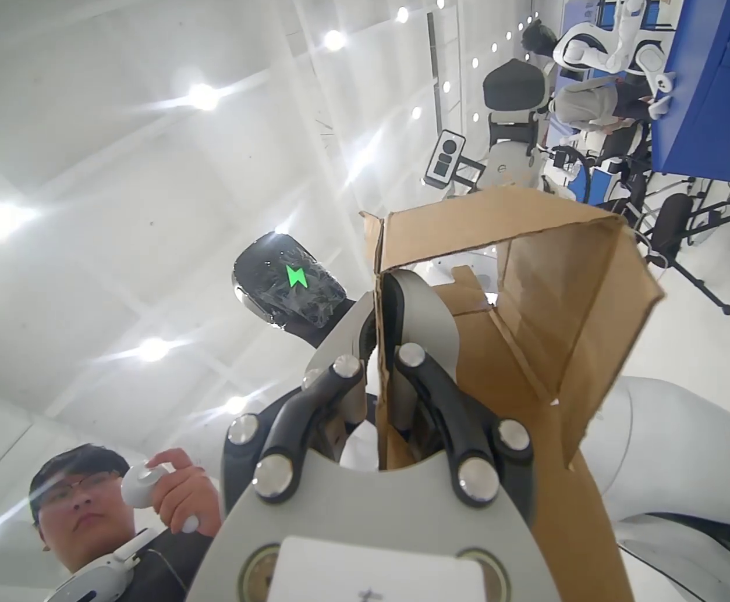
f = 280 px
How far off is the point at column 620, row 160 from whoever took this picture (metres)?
2.90 m.
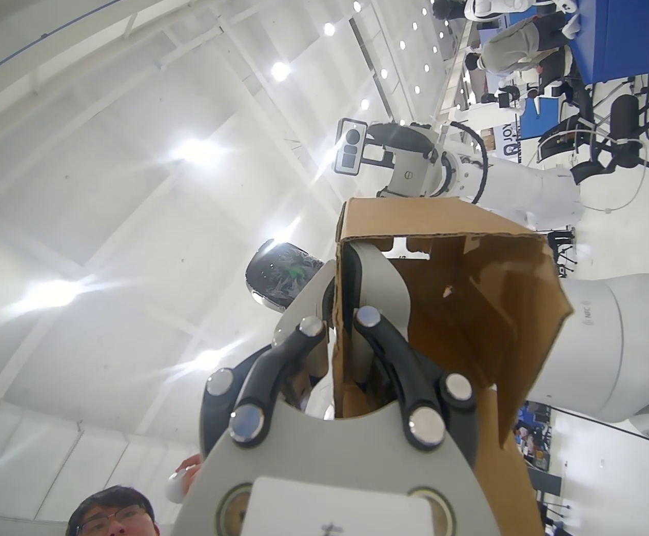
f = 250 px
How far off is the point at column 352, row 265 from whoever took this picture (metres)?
0.11 m.
